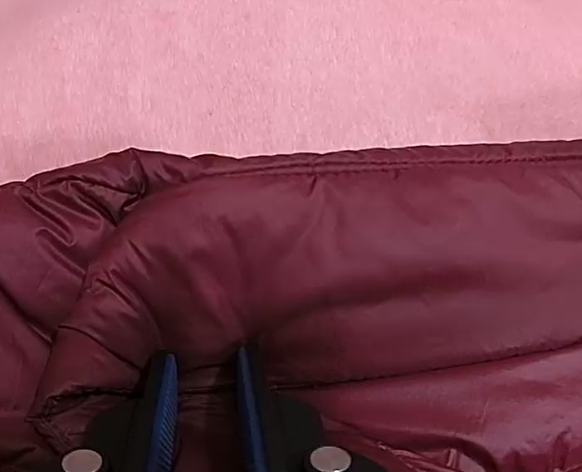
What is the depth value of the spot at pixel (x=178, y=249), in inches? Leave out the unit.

4.3

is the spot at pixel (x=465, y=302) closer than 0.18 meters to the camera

Yes

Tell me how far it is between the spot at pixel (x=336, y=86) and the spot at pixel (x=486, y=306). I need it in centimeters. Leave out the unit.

8.4

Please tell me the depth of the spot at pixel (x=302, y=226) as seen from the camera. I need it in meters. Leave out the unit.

0.112

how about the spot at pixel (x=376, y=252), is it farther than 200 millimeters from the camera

No

